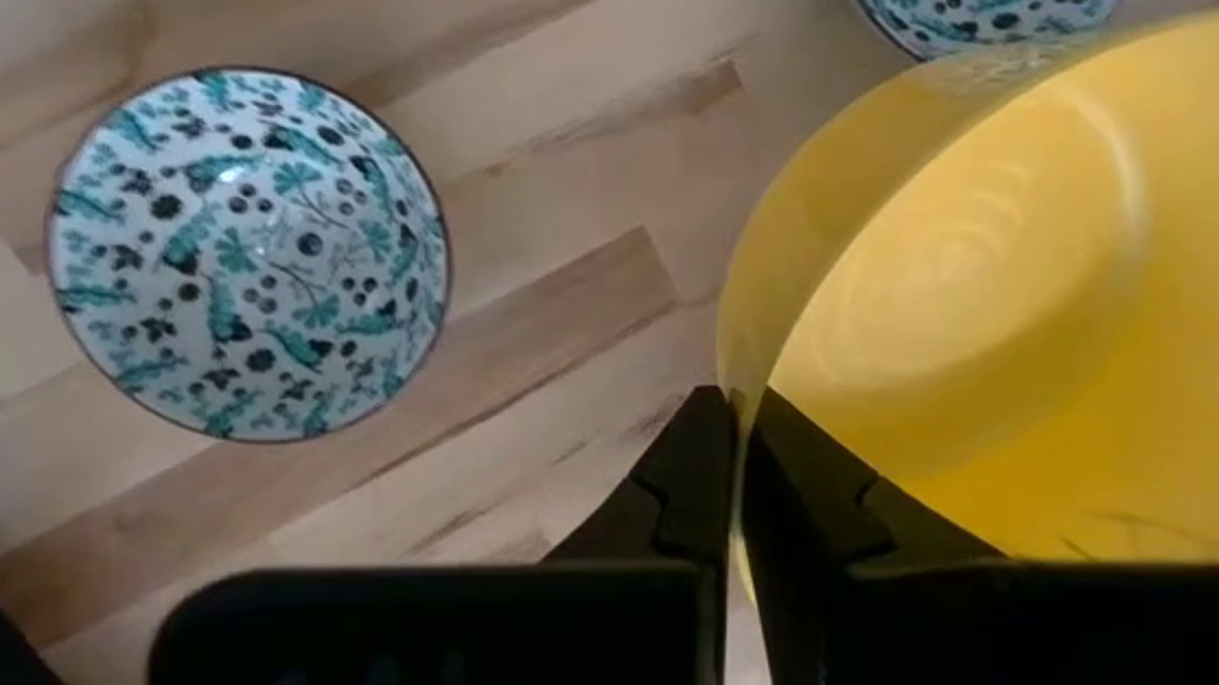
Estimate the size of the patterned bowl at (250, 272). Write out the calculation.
Physical size ≈ 12.1 cm
Edges: (148, 406), (351, 102)
Apparent size = √((351 - 148)² + (406 - 102)²) = 366 px
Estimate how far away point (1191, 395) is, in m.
0.143
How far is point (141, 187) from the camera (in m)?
0.236
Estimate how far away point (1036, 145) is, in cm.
13.5
